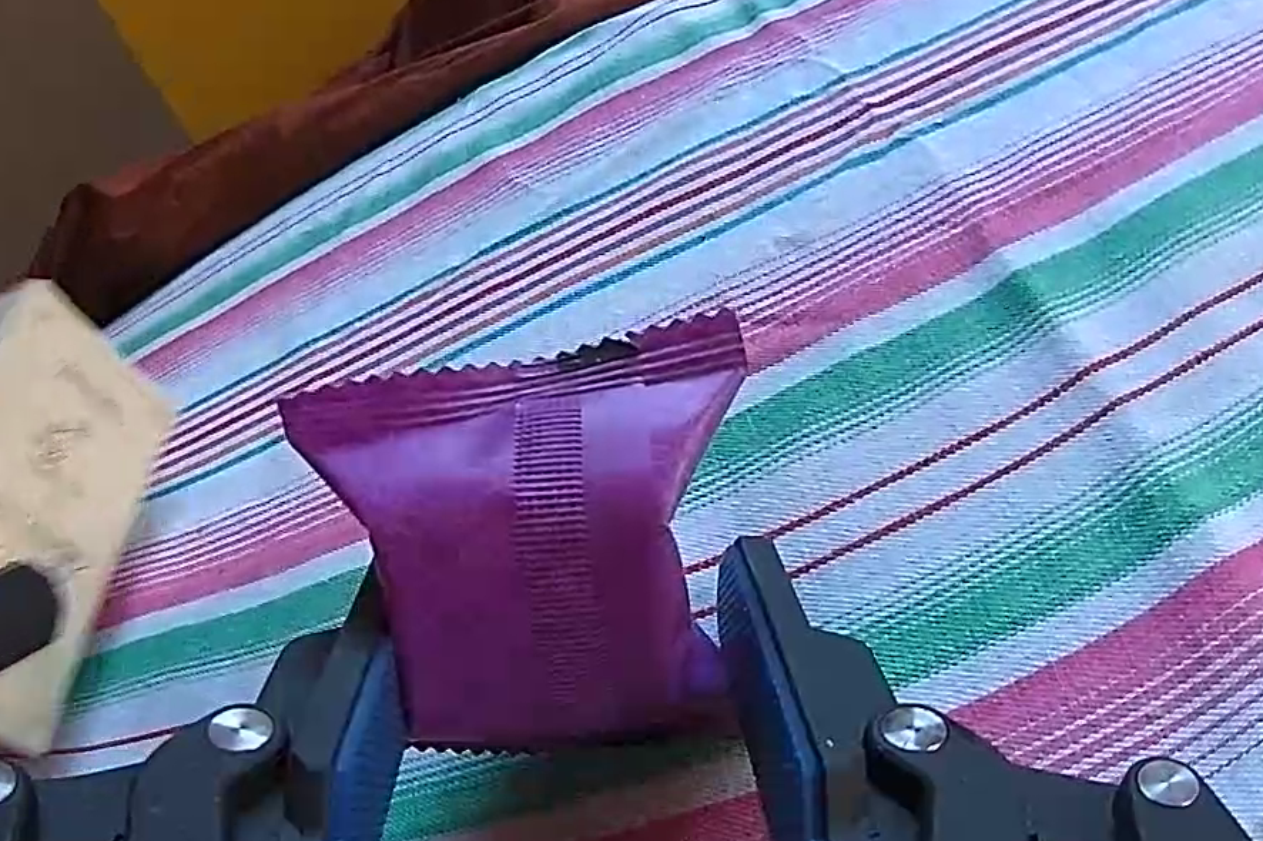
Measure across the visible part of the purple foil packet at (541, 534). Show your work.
Real size ≈ 4.7 cm
Edges: (509, 365), (582, 744)
Size in pixels = √((582 − 509)² + (744 − 365)²) = 386 px
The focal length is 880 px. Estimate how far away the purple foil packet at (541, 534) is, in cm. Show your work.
Distance from the camera = focal length × real size / size in pixels = 880 × 4.7 / 386 = 10.7 cm
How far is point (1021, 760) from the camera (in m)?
0.088
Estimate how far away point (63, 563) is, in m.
0.172
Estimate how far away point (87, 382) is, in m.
0.191
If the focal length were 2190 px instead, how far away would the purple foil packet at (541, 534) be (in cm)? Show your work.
Distance from the camera = focal length × real size / size in pixels = 2190 × 4.7 / 386 = 26.7 cm
